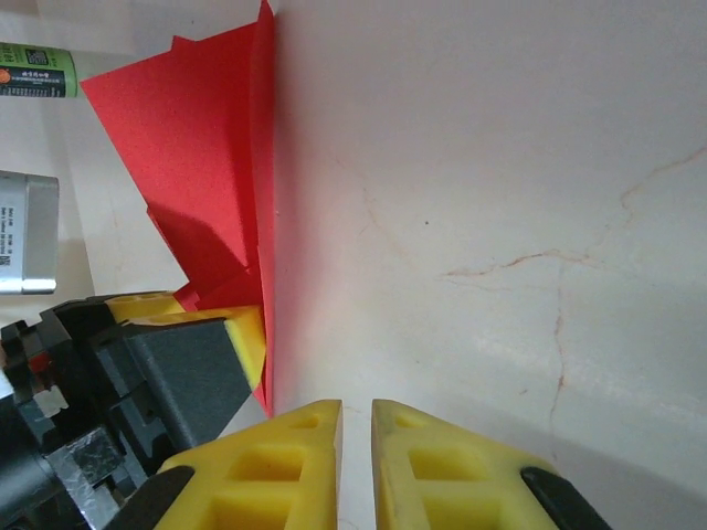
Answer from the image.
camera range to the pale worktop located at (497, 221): 12.1 centimetres
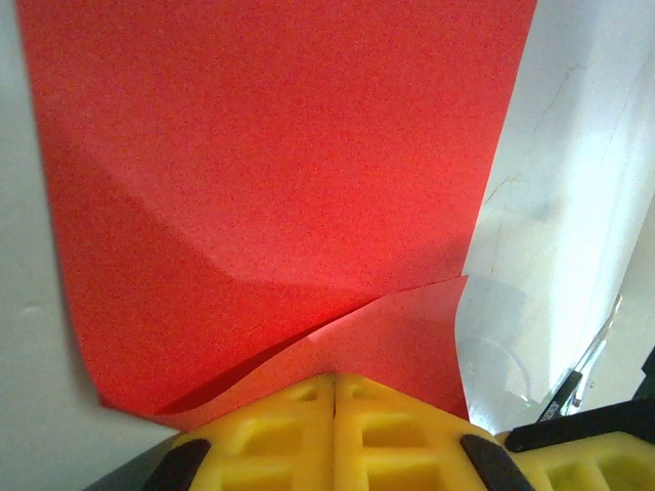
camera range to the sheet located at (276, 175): 6.4 centimetres
